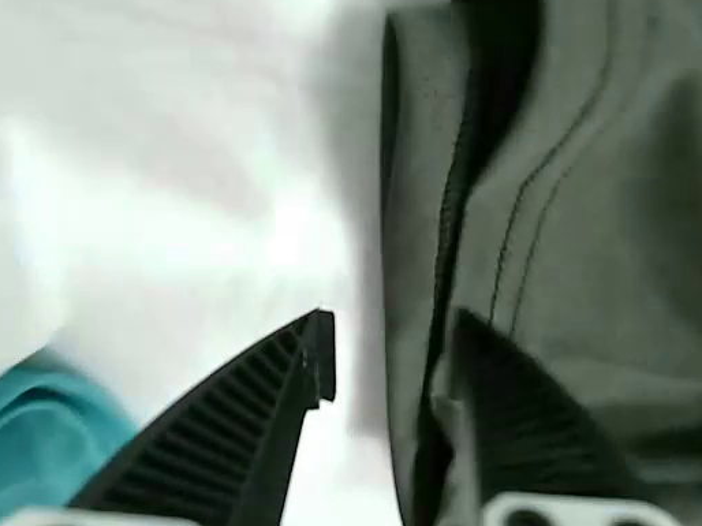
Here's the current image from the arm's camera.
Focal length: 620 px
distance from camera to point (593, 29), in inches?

4.3 in

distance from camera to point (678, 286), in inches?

5.4 in

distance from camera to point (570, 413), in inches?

3.8 in

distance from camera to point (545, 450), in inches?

3.5 in

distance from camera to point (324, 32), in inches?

4.5 in

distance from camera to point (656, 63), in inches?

4.5 in

